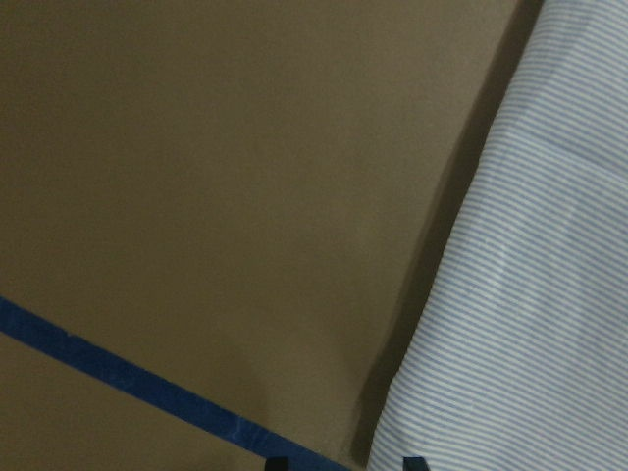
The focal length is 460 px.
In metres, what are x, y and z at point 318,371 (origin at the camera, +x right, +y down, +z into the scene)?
(0.001, 0.050, 0.172)

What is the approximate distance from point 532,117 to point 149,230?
151 mm

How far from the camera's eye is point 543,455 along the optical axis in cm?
19.0

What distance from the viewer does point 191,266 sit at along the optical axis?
0.522ft

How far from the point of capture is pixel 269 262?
0.541ft

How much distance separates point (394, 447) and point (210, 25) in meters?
0.168

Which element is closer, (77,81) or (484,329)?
(77,81)

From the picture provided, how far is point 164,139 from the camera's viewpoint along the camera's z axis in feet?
0.507

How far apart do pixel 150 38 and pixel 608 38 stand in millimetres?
175

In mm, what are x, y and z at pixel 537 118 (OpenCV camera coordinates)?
(88, -47, 180)

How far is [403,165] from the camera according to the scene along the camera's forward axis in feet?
0.569

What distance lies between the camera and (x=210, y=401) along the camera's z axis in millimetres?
166

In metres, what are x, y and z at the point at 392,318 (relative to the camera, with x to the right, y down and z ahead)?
(0.031, 0.031, 0.178)

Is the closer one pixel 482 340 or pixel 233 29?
pixel 233 29

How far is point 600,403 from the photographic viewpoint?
7.57 inches

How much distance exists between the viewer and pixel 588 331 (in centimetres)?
18.9

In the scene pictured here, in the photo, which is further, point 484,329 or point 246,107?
point 484,329

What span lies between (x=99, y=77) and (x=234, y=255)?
7.3cm

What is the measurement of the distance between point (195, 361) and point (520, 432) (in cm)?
13.4

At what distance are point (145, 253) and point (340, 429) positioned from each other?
0.099 meters

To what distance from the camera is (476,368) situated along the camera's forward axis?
0.590ft
